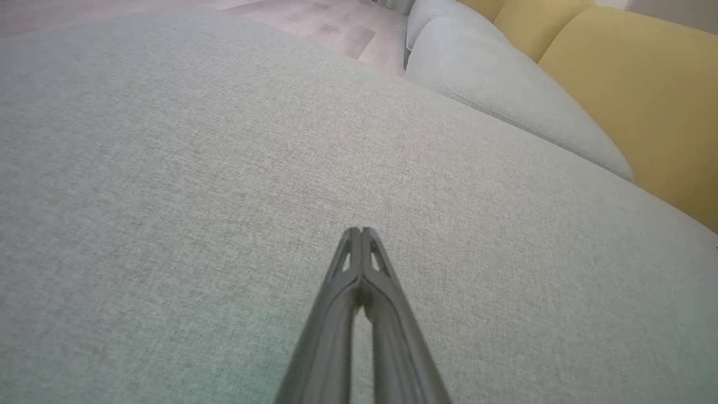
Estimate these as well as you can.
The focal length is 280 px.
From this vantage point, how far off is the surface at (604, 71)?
37.0 inches

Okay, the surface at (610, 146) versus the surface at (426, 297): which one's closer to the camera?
the surface at (426, 297)

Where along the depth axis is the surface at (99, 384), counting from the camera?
3.6 inches

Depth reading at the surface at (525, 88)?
26.4 inches

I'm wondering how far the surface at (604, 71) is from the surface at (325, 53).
43.7 inches

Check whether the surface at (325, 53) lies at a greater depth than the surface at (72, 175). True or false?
true

